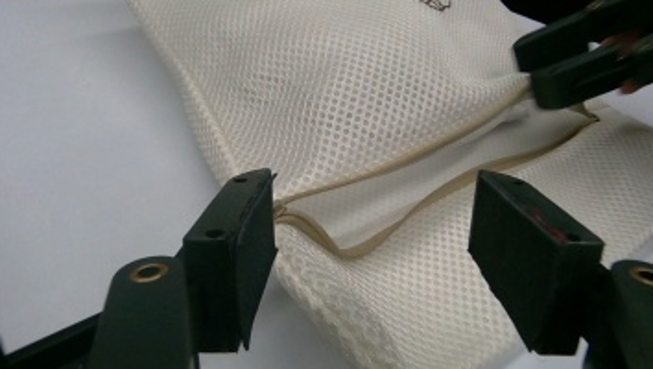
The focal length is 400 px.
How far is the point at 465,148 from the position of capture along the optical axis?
0.231 m

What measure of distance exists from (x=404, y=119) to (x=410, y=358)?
10.4 centimetres

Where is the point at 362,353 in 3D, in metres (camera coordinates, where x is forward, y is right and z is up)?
(0.140, 0.013, -0.059)

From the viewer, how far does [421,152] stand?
19.1 cm

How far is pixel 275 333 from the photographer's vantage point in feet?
0.529

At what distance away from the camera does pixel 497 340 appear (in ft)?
0.536

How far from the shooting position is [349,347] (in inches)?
5.49

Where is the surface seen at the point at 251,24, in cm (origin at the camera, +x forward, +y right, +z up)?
(21.5, -4.0, 8.6)

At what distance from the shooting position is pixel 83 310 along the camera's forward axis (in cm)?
16.3

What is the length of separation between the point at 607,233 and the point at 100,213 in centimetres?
26.2

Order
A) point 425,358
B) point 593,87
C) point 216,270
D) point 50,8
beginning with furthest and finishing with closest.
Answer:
point 50,8
point 593,87
point 425,358
point 216,270

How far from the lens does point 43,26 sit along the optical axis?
1.015ft

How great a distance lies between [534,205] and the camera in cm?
8.2

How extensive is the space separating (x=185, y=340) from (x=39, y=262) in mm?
161

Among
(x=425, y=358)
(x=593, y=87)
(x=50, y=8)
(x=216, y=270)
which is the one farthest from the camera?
(x=50, y=8)

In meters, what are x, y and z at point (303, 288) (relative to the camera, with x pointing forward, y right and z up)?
(0.137, -0.008, -0.035)

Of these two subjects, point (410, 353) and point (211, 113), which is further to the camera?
point (211, 113)

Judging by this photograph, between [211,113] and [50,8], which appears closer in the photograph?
[211,113]

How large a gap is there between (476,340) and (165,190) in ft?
0.530

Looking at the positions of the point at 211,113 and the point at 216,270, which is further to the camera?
the point at 211,113

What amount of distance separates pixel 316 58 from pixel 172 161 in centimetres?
9.6

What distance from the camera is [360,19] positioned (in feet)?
0.687
